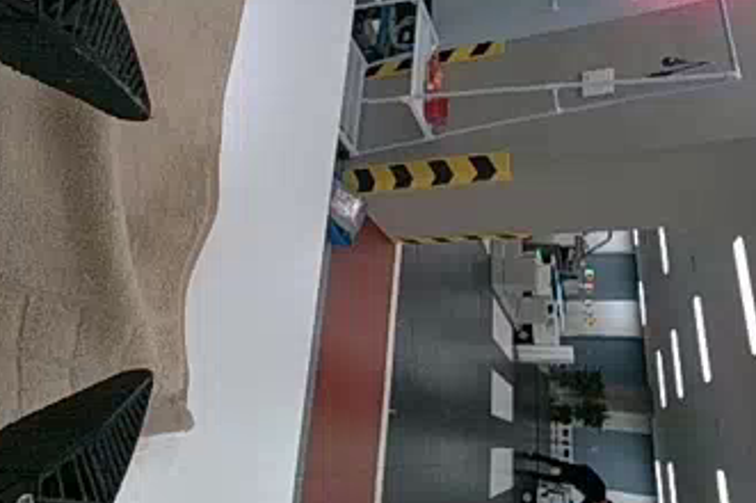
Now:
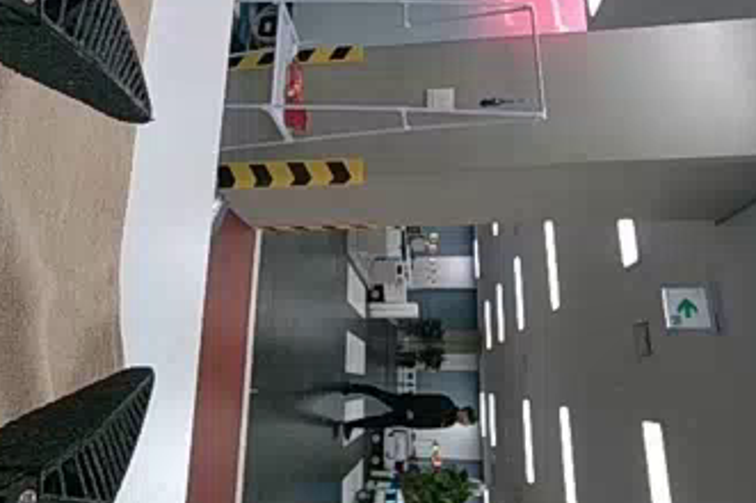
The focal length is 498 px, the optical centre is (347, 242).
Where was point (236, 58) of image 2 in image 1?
[374, 67]
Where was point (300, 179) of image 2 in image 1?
[441, 178]
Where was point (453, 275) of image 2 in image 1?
[614, 321]
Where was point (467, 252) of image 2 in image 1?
[630, 296]
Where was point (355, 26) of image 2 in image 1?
[498, 18]
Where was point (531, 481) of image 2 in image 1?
out of view
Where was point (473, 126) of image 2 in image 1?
[641, 100]
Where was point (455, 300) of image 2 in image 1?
[618, 350]
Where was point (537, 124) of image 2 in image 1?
[727, 92]
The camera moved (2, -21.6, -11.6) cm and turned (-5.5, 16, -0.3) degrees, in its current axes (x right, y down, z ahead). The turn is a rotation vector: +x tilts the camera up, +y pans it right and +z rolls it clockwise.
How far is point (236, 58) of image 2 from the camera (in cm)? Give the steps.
Same point in image 1: (374, 67)
Lens distortion: small
With the camera's turn undone = (374, 67) rotated by (5.5, -16, 0.3) degrees = (232, 6)
Shift in y = 6 - 58 = -52 px
Pixels from centre = 6 - 242 = -236 px
Depth = (focal length * move down - pixels from centre * move ahead) / shift = (498 * (-21.6) - (-236) * (-11.6)) / (-52) = (-10756.8 - 2737.6) / (-52) = -13494.4 / (-52) = 259.5 cm
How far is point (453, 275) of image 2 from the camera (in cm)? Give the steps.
Same point in image 1: (614, 321)
Lens distortion: small
With the camera's turn undone = (614, 321) rotated by (5.5, -16, 0.3) degrees = (453, 268)
Shift in y = 268 - 275 = -7 px, too small to triangulate
Depth by eye ~ 1362.8 cm
